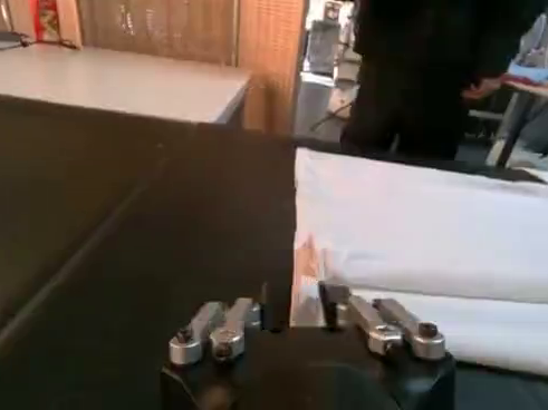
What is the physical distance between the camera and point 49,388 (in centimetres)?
18.5

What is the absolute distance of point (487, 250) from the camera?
338 mm

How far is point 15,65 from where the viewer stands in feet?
2.570

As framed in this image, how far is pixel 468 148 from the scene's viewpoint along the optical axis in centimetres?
353.2

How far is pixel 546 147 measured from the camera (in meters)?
2.651

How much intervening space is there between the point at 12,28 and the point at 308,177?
4.963 ft

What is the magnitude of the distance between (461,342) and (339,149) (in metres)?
0.356

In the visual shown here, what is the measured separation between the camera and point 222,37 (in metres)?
1.257

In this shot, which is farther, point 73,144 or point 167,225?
point 73,144

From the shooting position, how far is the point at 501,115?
12.238ft

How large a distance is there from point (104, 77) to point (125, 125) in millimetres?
341

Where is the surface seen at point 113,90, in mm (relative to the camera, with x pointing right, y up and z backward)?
(-303, 216, -696)

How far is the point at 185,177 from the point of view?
0.409m

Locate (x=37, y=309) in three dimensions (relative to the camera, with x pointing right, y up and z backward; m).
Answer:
(-0.146, -0.065, -0.228)

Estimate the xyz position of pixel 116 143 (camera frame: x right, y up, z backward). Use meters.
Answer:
(-0.200, 0.079, -0.469)

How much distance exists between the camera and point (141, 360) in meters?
0.205

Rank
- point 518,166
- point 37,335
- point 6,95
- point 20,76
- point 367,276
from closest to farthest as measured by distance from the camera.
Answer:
point 37,335
point 367,276
point 6,95
point 20,76
point 518,166

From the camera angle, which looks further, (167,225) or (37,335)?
(167,225)

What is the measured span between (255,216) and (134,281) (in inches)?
5.23

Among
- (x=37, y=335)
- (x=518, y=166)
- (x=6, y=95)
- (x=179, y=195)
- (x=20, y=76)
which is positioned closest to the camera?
(x=37, y=335)

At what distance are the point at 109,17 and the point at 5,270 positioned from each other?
119.8 cm

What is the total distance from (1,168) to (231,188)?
235 millimetres
